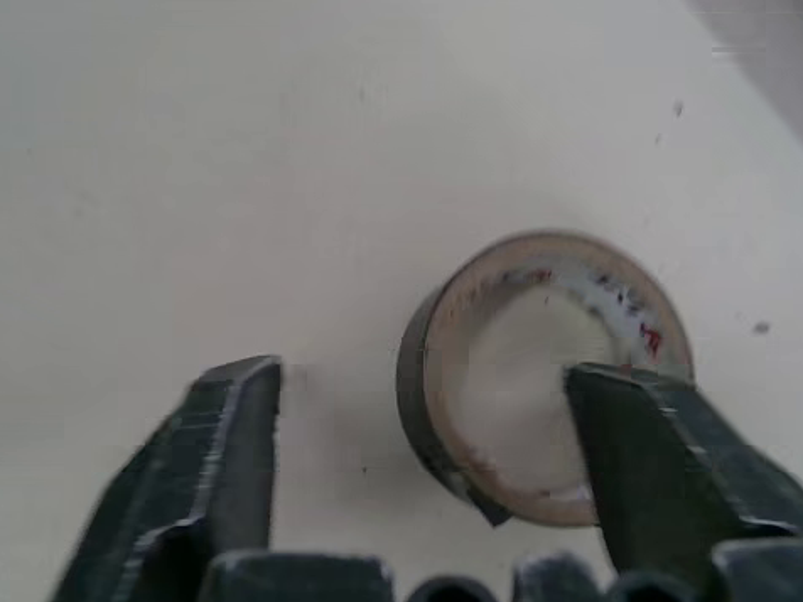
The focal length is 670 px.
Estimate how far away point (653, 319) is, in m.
0.127
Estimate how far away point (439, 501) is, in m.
0.120
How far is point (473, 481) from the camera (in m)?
0.104
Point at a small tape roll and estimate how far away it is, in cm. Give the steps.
Position in the image: (544, 301)
Edge pixels: (453, 492), (617, 251)
Span in the image = sqrt((617 - 453)^2 + (492 - 251)^2) = 292 px
True span: about 5.4 cm
Depth = focal length * true span / span in the image = 670 * 5.4 / 292 = 12.4 cm
